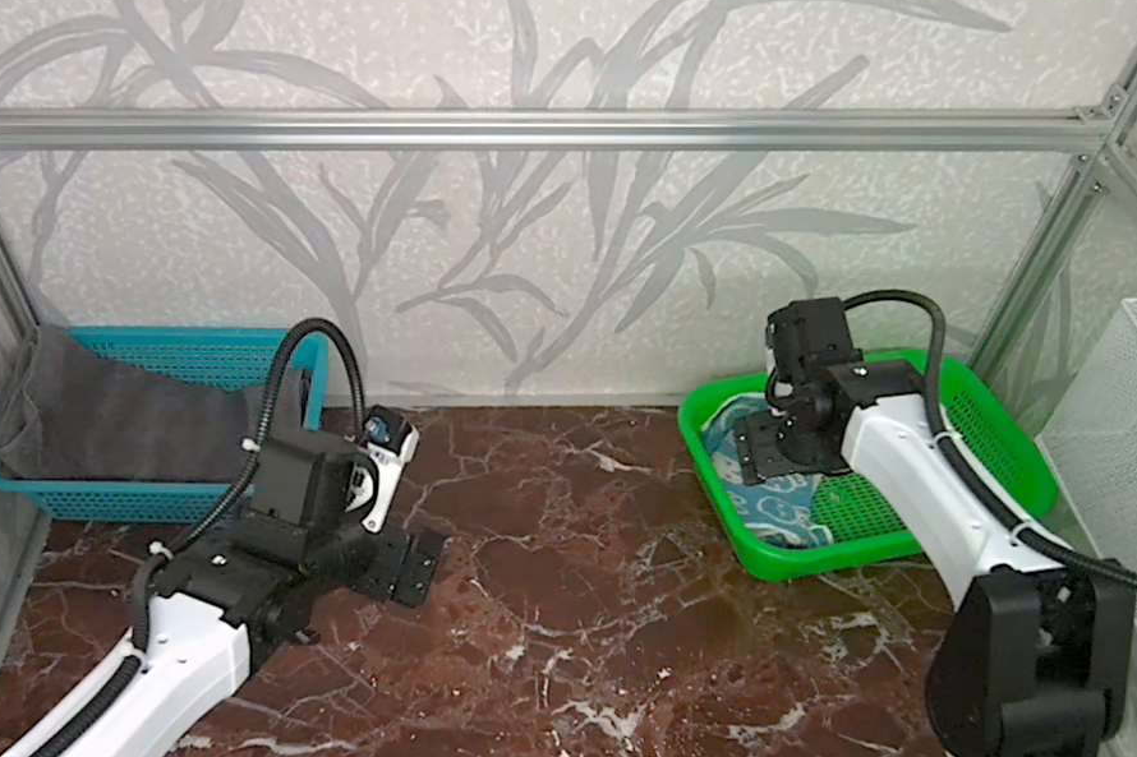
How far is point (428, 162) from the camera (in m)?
1.025
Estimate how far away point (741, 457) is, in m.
0.927
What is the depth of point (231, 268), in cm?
112.1
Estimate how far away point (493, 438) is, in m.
1.202
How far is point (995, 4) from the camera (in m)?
0.897
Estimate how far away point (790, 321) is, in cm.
80.1
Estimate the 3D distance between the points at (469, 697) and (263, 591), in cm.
44.1
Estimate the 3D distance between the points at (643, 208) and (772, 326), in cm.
30.8
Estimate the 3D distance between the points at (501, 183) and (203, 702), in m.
0.700
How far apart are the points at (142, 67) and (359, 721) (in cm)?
69.1
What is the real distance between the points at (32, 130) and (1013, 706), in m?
1.002
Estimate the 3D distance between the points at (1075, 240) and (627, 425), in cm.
53.9
